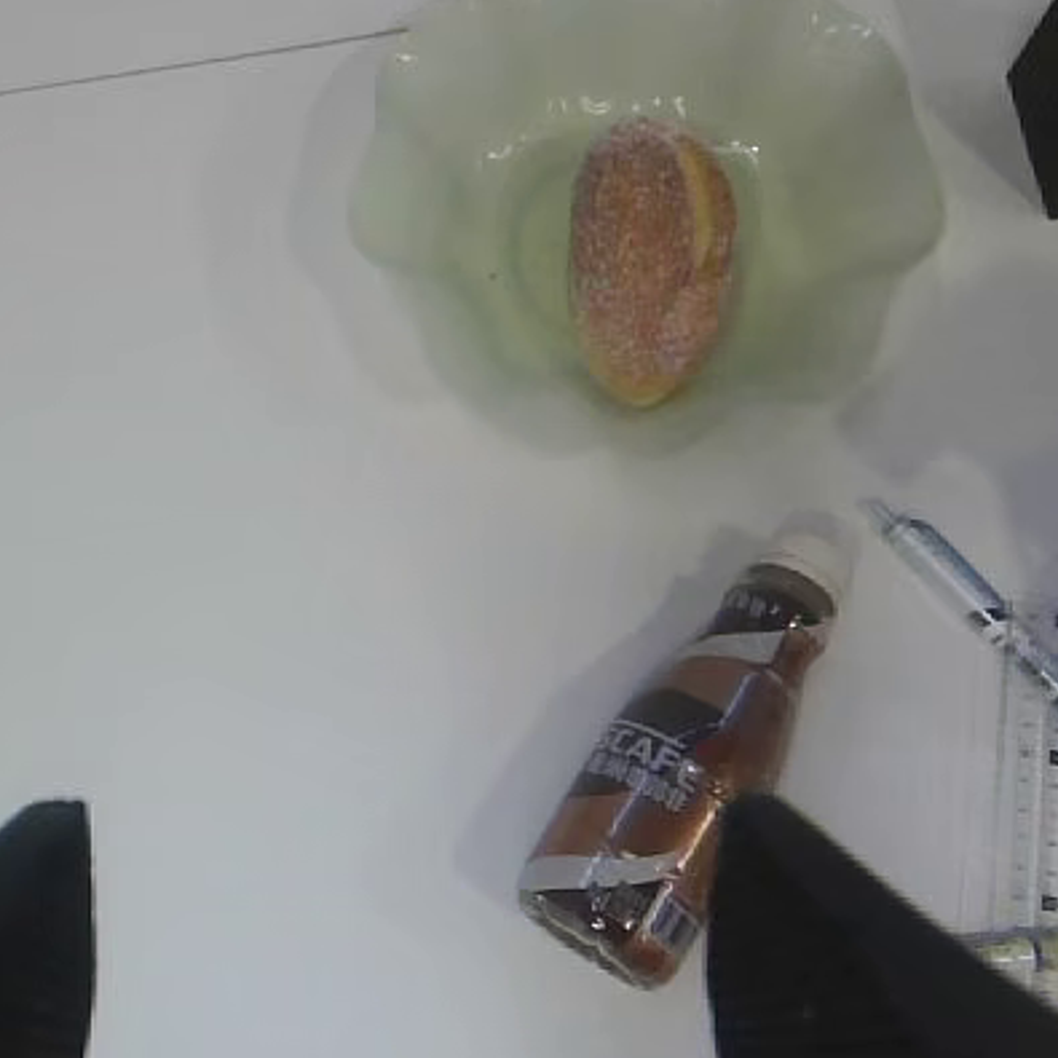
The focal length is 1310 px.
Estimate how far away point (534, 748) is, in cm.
48.6
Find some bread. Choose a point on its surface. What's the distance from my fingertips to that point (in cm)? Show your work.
Where the fingertips would meet: pixel (402, 893), depth ≈ 12.0 cm
Bread: pixel (652, 199), depth ≈ 48.0 cm
Forward = object depth − fingertip depth = 48.0 − 12.0 = 36.0 cm
Right of the fingertips ≈ 9.7 cm
Down from the fingertips ≈ -15.8 cm
Total distance = √(forward² + right² + down²) = √(36.0² + 9.7² + (-15.8)²) = 40.5 cm
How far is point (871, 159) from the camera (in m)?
0.508
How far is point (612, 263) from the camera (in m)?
0.479
